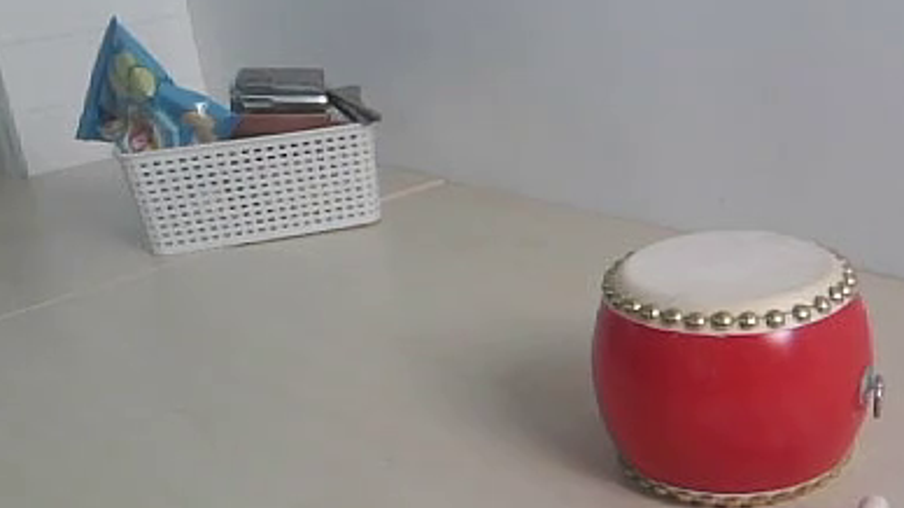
> Does the drum seen at (732, 371) have a width below 19cm?
yes
> To place the drum seen at (732, 371) at the horizontal centre of the image, should we move it left or right?
left
